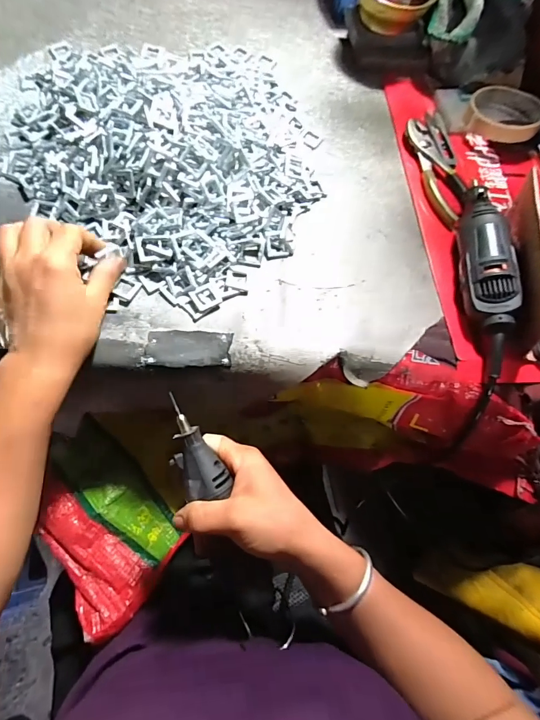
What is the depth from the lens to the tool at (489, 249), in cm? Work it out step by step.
Edges: (476, 186), (497, 328)
Physical span across the line of sight ~ 14.6 cm
Apparent span = sqrt((497 - 476)**2 + (328 - 186)**2) = 144 px
Focal length ~ 380 px
Distance from the camera = focal length * physical span / apparent span = 380 * 14.6 / 144 = 38.5 cm
